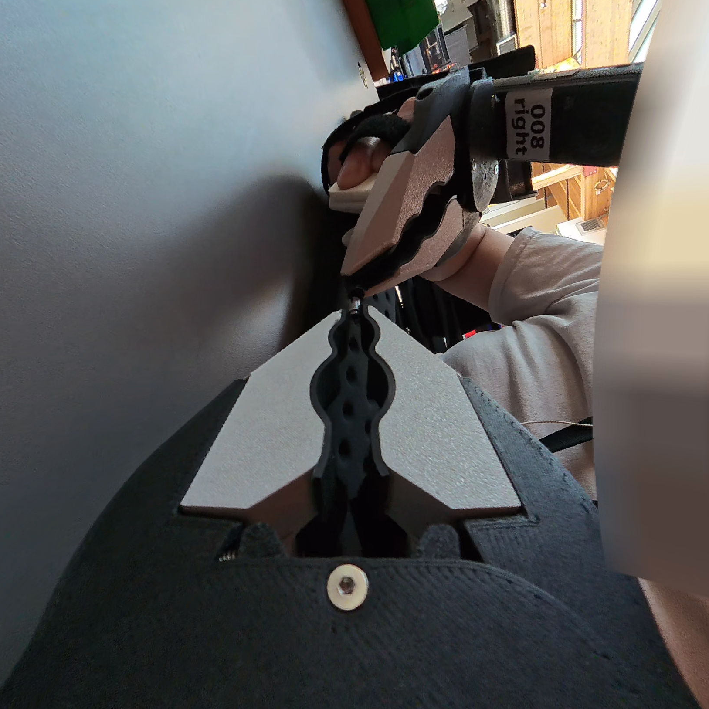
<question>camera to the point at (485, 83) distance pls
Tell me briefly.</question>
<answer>19.0 cm from the camera.</answer>
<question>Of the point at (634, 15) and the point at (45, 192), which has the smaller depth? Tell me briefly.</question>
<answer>The point at (45, 192), I think.</answer>
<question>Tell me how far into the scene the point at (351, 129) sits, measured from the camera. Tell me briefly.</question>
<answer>Somewhere near 21.7 cm.</answer>
